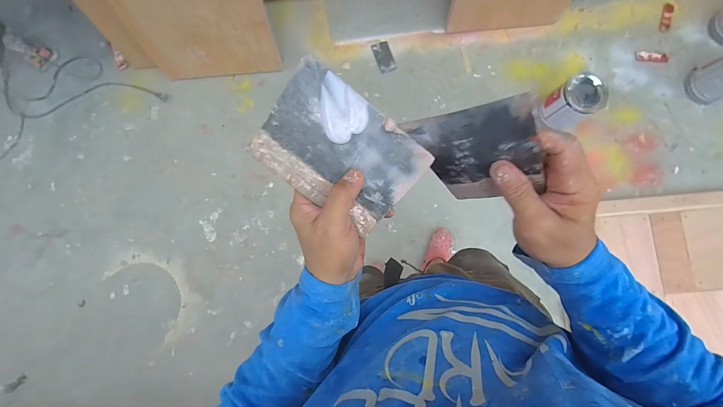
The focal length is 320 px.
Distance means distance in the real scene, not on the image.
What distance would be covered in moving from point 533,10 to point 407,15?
20.88 inches

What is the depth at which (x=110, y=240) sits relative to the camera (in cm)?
130.4

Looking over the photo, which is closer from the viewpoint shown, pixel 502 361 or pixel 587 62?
pixel 502 361

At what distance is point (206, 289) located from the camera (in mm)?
1277

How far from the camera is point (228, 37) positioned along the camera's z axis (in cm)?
121.8

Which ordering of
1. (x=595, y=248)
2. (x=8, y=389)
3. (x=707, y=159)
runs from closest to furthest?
(x=595, y=248), (x=8, y=389), (x=707, y=159)

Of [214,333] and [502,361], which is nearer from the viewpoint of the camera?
[502,361]

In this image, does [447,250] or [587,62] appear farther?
[587,62]

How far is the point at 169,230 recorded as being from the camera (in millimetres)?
1325

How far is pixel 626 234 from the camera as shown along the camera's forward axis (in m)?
1.266

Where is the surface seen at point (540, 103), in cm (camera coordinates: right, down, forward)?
(75.3, -41.9, 133.4)

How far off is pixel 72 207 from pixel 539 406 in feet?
5.632

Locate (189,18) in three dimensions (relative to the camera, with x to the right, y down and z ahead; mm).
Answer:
(-627, -674, 1155)

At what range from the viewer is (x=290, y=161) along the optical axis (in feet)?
0.913

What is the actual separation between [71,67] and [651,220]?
2574 mm

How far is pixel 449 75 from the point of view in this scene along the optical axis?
139.9 cm

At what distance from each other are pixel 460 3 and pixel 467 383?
148.4cm

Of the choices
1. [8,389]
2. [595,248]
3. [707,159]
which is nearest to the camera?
[595,248]

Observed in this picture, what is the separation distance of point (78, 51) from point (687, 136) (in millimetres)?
2767

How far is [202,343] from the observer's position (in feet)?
4.077

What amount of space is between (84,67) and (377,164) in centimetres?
180.0

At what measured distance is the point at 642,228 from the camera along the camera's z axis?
4.180 feet

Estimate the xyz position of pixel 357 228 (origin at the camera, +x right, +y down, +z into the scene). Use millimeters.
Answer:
(-4, 23, 286)
